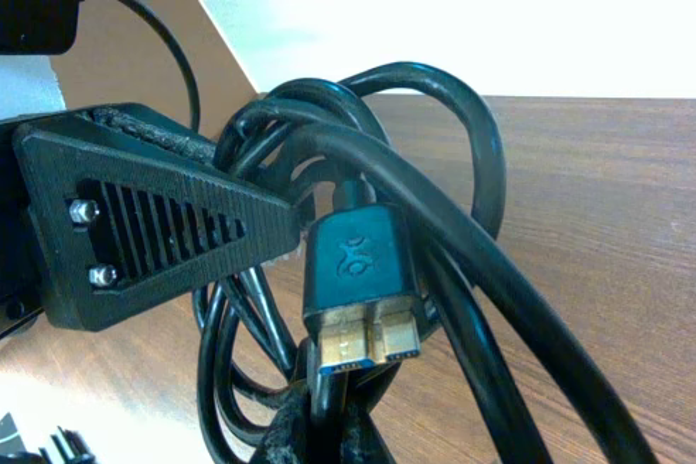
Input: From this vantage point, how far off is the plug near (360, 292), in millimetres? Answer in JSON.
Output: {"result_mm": 79}
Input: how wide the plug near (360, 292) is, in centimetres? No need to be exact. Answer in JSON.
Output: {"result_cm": 2}
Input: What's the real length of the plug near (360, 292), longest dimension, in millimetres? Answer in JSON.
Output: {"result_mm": 29}
